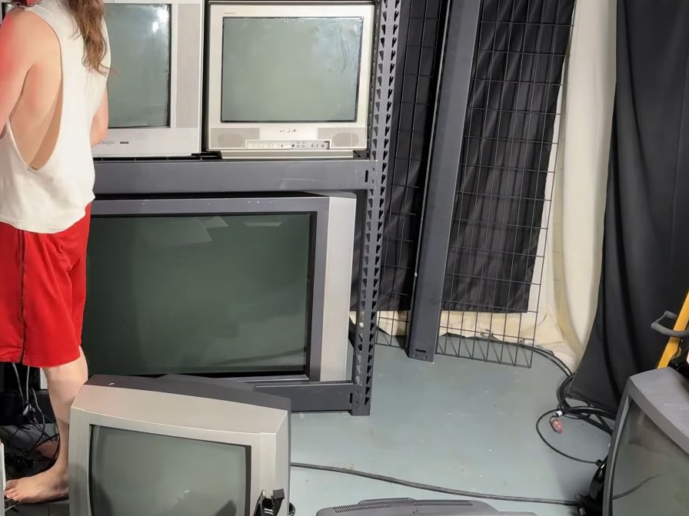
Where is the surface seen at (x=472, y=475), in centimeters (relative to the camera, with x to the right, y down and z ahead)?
(37, 63, 317)

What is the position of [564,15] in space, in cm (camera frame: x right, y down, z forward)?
(72, -81, 368)

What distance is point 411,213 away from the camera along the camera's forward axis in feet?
12.8

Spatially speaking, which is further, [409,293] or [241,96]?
[409,293]

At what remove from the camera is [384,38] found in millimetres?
3119

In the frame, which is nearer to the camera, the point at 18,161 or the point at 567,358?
the point at 18,161

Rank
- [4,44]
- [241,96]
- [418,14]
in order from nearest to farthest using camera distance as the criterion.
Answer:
[4,44] < [241,96] < [418,14]

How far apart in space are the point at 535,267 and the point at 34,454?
1952 mm

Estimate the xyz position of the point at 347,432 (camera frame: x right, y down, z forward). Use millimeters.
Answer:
(8, 543, 3332)

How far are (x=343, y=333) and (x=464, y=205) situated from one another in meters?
0.83

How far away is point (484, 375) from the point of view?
3817 millimetres

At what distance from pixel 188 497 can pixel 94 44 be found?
107 centimetres

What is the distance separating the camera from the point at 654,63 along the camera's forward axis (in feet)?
11.3

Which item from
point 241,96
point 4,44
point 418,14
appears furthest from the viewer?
point 418,14

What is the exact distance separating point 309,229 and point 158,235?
1.48 ft

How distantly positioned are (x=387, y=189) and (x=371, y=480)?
1202 mm

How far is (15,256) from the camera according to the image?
8.24 feet

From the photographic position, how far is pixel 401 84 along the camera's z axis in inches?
150

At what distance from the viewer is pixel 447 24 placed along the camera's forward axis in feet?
11.7

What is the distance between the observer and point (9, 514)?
2738mm

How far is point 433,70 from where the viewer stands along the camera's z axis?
3.76 m

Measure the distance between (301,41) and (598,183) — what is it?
1343 millimetres

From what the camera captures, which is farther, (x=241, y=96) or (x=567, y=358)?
(x=567, y=358)
